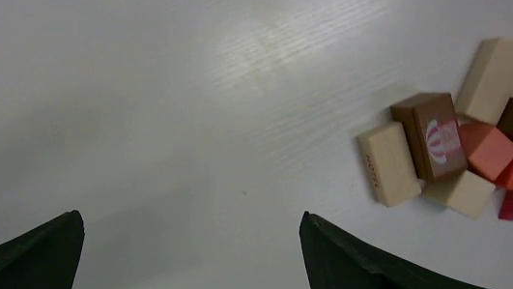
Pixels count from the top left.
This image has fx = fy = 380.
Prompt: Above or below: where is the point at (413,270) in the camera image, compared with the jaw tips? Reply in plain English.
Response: The point at (413,270) appears below the jaw tips in the camera image.

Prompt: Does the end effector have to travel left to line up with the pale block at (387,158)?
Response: No.

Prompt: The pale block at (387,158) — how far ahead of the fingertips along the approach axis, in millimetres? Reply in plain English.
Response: In the gripper's forward direction, the gap from the tips to the pale block at (387,158) measures 108 mm.

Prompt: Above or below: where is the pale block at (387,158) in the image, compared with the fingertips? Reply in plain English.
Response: In the image, the pale block at (387,158) is above the fingertips.

